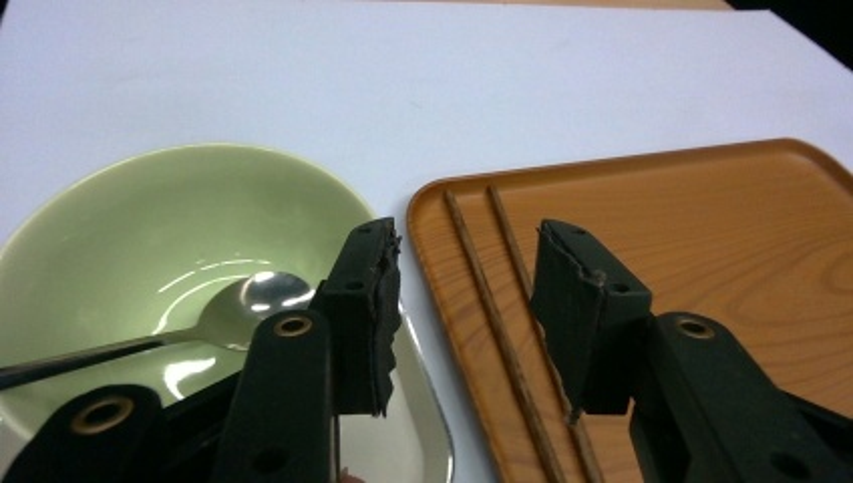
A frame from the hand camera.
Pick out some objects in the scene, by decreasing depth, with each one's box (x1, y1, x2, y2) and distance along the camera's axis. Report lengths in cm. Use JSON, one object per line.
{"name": "brown wooden tray", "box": [408, 139, 853, 481], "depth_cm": 29.4}
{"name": "wooden chopstick", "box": [487, 185, 604, 483], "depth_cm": 18.7}
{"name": "metal spoon", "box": [0, 272, 314, 390], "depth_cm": 17.4}
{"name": "green bowl", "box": [0, 145, 372, 447], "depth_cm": 17.2}

